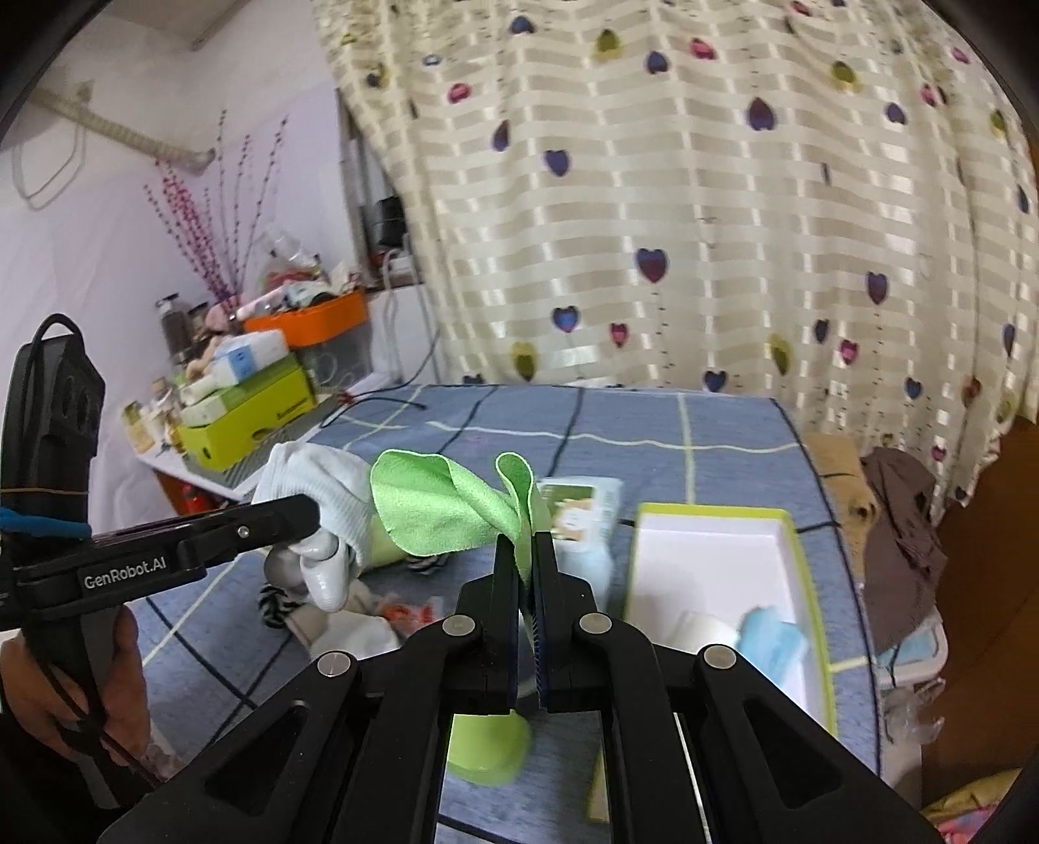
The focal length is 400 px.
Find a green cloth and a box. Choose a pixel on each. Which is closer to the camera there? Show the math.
Green cloth: at (434, 508), depth: about 12.4 cm
Box: at (221, 443), depth: about 56.5 cm
Comparison: 12.4 < 56.5
Closer: green cloth
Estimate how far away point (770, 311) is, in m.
0.574
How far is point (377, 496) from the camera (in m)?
0.125
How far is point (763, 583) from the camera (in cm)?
29.1
